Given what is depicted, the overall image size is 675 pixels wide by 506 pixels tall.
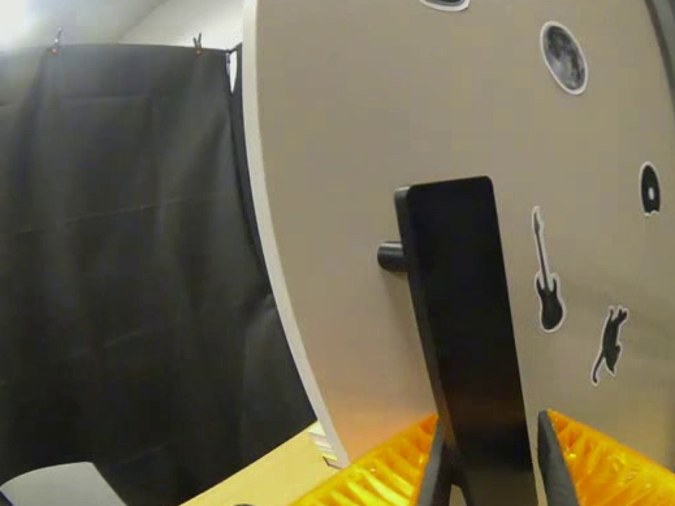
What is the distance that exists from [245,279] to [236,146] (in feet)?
1.357

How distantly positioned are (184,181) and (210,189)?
0.079 m

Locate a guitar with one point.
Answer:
(544, 277)

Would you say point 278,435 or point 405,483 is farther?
point 278,435

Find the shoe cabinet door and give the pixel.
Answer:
[368, 81]

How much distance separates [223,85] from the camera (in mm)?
1138

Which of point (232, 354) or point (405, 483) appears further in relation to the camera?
point (232, 354)

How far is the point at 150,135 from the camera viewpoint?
41.00 inches

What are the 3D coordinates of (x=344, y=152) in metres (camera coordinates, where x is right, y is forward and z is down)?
(0.001, 0.134, -0.036)

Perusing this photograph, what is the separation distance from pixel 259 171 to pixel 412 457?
0.357 feet

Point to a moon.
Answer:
(563,57)

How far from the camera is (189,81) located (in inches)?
42.90

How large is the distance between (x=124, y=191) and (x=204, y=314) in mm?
418

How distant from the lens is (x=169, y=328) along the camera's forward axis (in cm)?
105.5

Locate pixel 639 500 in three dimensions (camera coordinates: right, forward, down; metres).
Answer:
(0.064, 0.067, 0.071)

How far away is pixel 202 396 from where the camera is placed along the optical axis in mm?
1073

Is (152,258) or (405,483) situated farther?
(152,258)

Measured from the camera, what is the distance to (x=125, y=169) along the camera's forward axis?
1012 millimetres

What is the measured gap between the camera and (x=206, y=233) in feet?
3.653

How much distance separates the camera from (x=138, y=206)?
103.0 cm
